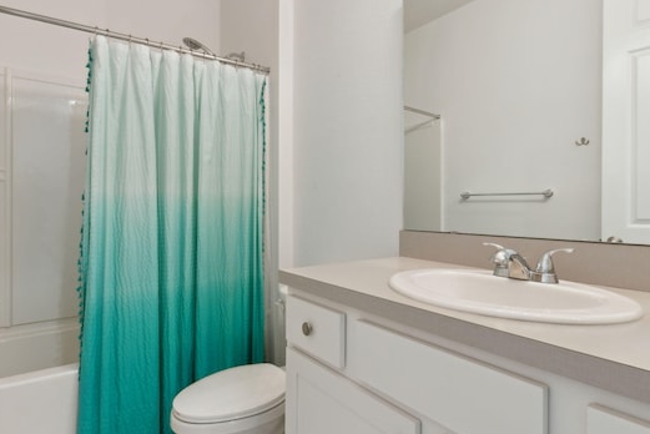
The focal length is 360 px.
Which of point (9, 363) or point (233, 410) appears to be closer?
point (233, 410)

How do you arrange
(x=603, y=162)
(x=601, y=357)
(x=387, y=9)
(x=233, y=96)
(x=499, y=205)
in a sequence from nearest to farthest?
1. (x=601, y=357)
2. (x=603, y=162)
3. (x=499, y=205)
4. (x=387, y=9)
5. (x=233, y=96)

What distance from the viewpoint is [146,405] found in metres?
1.48

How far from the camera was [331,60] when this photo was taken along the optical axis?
1617mm

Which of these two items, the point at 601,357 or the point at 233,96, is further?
the point at 233,96

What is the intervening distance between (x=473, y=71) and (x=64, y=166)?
7.19 ft

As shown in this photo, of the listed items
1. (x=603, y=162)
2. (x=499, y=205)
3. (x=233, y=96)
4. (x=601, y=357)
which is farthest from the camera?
(x=233, y=96)

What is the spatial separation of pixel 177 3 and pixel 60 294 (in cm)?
201

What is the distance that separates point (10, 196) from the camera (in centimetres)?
193

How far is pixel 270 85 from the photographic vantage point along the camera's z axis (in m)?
1.88

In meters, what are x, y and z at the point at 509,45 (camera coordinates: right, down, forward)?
(0.54, -0.50, 1.01)

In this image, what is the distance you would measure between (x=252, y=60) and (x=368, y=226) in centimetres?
132

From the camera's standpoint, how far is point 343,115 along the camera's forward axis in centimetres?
156

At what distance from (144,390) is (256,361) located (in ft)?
1.58

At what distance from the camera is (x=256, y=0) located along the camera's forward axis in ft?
6.84

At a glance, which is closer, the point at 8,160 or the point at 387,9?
the point at 387,9

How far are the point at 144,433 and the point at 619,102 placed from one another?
1.92 metres

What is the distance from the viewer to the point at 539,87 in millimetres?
953

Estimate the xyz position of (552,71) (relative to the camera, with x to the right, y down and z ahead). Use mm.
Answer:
(605, -388, 931)

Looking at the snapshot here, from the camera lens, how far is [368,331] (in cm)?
74

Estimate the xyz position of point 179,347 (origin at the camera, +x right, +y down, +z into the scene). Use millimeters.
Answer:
(-632, 562, 1589)

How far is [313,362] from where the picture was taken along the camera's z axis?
0.90 meters

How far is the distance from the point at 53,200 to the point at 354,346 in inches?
81.8
